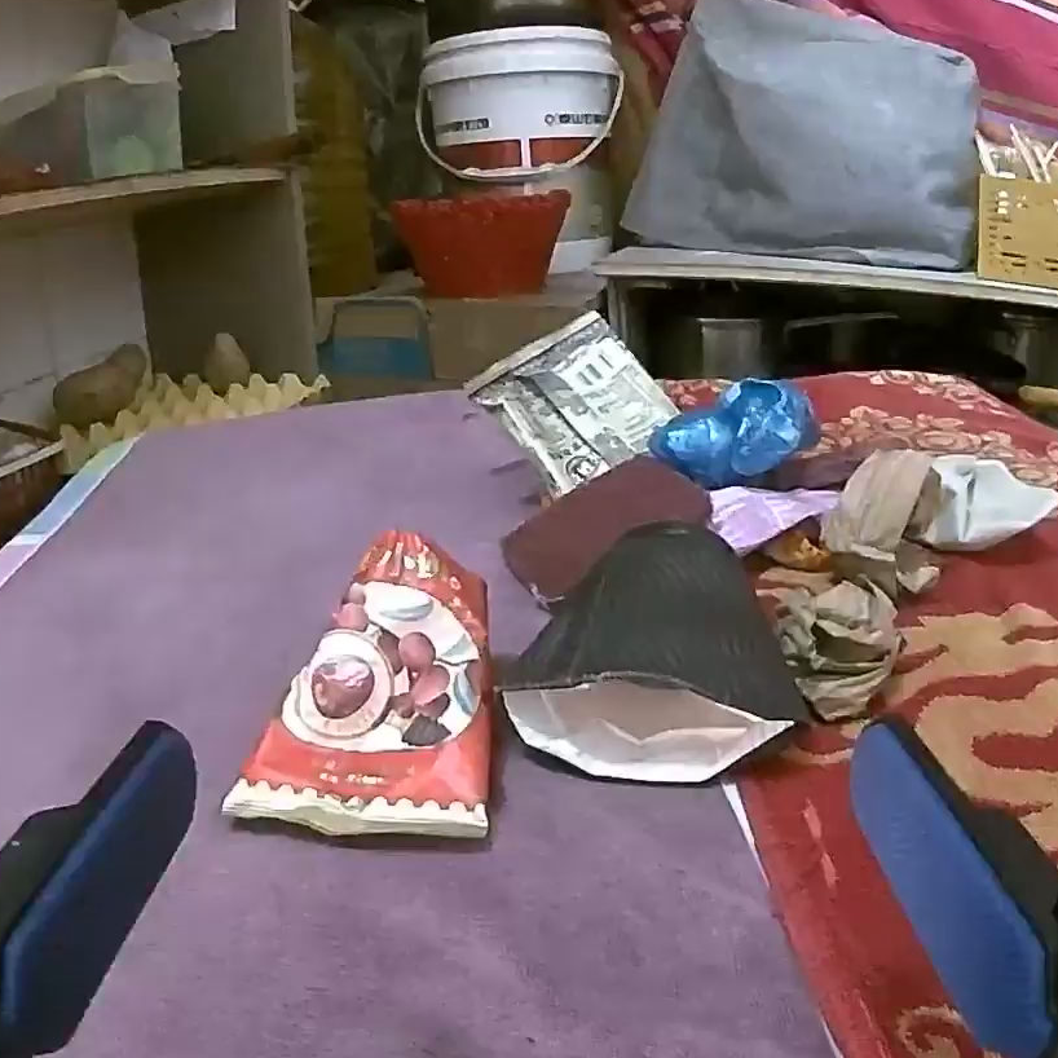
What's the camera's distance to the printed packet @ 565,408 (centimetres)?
That's 40.1 cm.
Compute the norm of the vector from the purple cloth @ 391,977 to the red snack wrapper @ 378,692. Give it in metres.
That's roughly 0.090 m.
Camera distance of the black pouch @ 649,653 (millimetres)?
Somewhere near 227 mm.
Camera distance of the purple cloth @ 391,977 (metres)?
It's 0.165 m away.
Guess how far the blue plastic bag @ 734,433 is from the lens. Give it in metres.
0.348 m.
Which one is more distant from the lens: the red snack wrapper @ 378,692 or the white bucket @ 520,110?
My answer is the white bucket.
